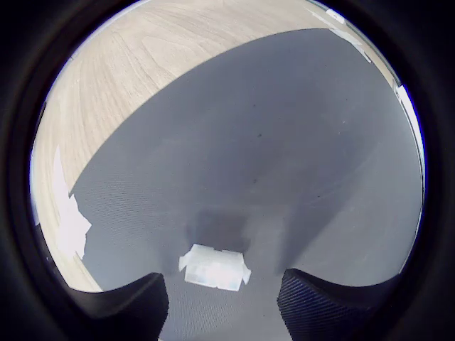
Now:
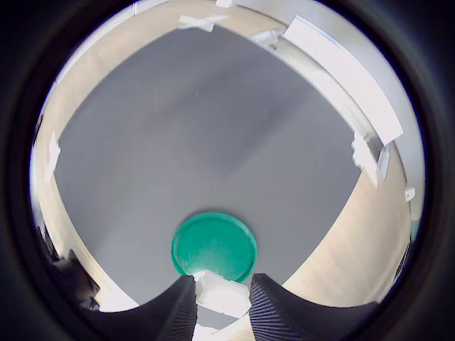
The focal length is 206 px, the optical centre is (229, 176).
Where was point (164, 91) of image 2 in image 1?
[382, 170]
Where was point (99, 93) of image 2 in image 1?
[236, 100]
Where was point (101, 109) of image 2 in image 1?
[266, 166]
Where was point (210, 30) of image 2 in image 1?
[370, 64]
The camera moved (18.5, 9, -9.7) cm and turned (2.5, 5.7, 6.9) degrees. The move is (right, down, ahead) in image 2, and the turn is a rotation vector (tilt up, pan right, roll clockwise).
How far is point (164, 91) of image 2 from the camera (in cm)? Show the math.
Same point in image 1: (382, 170)
Lens distortion: too large to triangulate
Depth by eye ≈ 21.1 cm
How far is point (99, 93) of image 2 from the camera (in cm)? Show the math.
Same point in image 1: (236, 100)
Lens distortion: too large to triangulate
Depth by eye ≈ 20.0 cm
